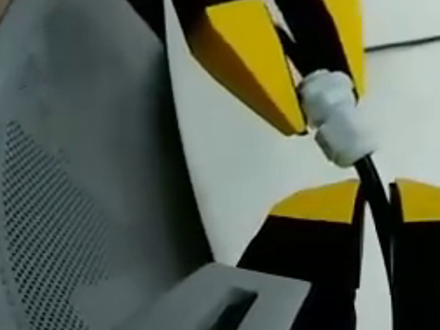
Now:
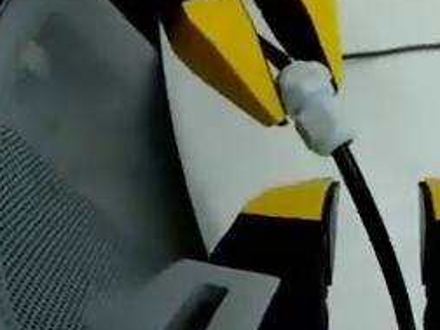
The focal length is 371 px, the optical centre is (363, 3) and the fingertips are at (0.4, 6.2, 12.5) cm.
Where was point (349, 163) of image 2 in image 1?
[371, 174]
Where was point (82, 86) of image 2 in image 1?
[87, 75]
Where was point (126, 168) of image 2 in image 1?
[130, 160]
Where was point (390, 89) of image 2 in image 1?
[390, 88]
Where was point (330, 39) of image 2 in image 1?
[354, 48]
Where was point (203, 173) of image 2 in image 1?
[207, 169]
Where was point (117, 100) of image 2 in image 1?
[122, 90]
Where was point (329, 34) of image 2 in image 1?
[352, 42]
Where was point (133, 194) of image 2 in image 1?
[136, 186]
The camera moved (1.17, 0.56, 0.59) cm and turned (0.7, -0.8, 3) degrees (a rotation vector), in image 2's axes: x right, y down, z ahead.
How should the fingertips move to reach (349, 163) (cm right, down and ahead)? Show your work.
Match in image 1: (371, 174)
Lens distortion: large, but it mostly cancels out here
Corrected for the turn = (371, 174) rotated by (-0.7, 0.8, -3) degrees = (385, 179)
Parallax in x = 385 - 349 = 36 px
Pixels from centre = 385 - 363 = 22 px
Depth = (focal length * move right - pixels from centre * move ahead) / parallax = (371 * 1.17 - 22 * 0.59) / 36 = (434.07 - 12.98) / 36 = 421.09 / 36 = 11.7 cm
Right of the camera ≈ -0.5 cm
Down from the camera ≈ 5.4 cm
From the fingertips = (right, down, depth) - fingertips = (-0.5, 5.4, 11.7) - (0.4, 6.2, 12.5) = (-0.9, -0.8, -0.8) cm
Between the fingers? yes
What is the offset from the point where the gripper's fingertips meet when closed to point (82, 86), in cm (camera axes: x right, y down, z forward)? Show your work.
Match in image 1: (87, 75)
Lens distortion: too large to triangulate
Estimated depth ≈ 22.9 cm
Right of the camera ≈ -22.5 cm
Down from the camera ≈ 6.6 cm
From the fingertips = (right, down, depth) - fingertips = (-22.5, 6.6, 22.9) - (0.4, 6.2, 12.5) = (-22.9, 0.4, 10.4) cm
Between the fingers? no
